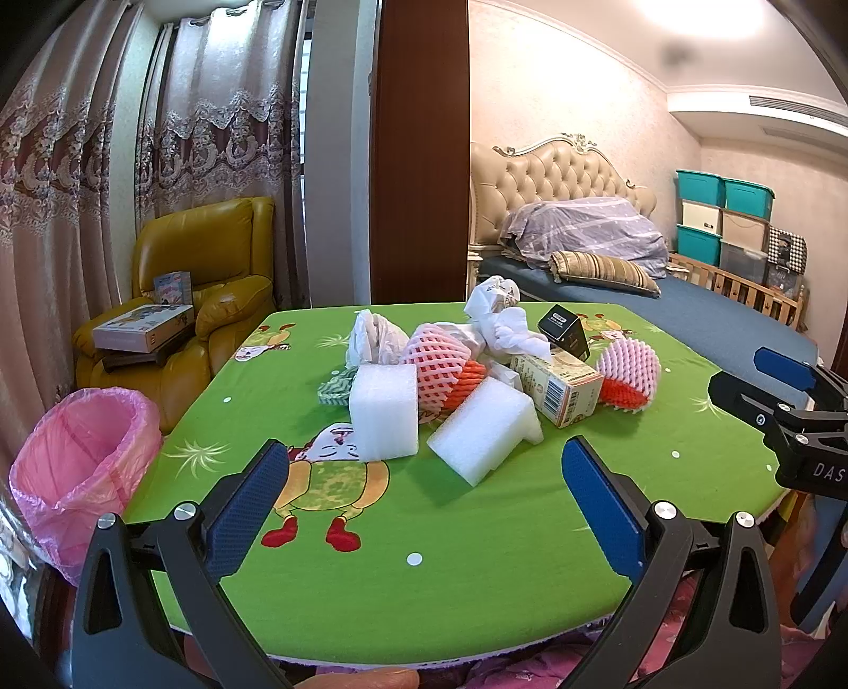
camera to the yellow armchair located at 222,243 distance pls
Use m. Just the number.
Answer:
1.272
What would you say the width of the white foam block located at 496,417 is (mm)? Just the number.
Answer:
57
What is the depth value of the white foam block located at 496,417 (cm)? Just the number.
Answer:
25.1
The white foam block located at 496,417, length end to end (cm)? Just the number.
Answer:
8.3
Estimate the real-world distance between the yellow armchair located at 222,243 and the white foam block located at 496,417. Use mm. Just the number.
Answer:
1556
